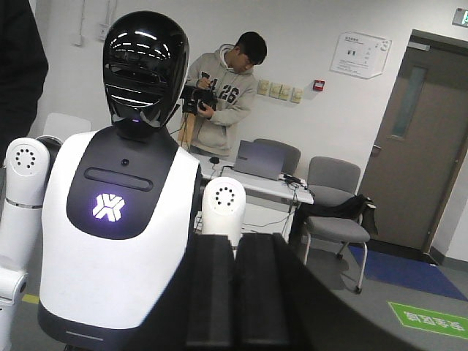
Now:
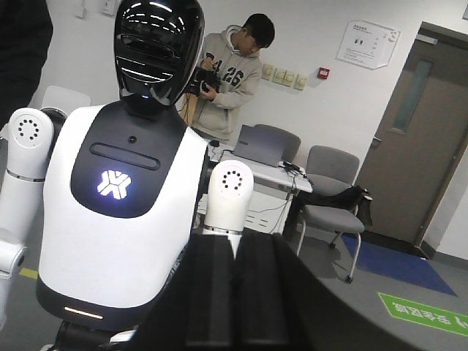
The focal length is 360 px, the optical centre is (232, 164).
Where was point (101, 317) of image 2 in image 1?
[102, 339]
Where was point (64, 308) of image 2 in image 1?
[65, 331]
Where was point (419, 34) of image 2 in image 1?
[410, 41]
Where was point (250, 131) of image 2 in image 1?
[249, 146]
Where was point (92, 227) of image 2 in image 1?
[89, 250]
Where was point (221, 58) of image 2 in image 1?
[216, 77]
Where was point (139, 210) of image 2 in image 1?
[134, 230]
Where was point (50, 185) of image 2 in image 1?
[47, 211]
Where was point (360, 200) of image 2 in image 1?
[364, 209]
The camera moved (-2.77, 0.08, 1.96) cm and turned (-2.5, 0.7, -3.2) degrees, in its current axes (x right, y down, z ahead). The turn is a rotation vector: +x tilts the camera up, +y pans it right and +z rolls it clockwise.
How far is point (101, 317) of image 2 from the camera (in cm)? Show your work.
In image 1: (102, 339)
Lens distortion: small
Corrected for the turn = (102, 339) rotated by (2.5, -0.7, 3.2) degrees = (91, 313)
Shift in x = 91 - 101 = -10 px
Pixels from centre = 91 - 232 = -141 px
Depth = (focal length × move right - pixels from centre × move ahead) / shift = (360 × (-2.77) - (-141) × 1.96) / (-10) = (-997.2 - (-276.36)) / (-10) = -720.84 / (-10) = 72.1 cm
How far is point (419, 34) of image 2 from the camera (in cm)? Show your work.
In image 1: (410, 41)
Lens distortion: small
Corrected for the turn = (410, 41) rotated by (2.5, -0.7, 3.2) degrees = (414, 34)
Shift in x = 414 - 419 = -5 px, too small to triangulate
Depth ≈ 345.6 cm
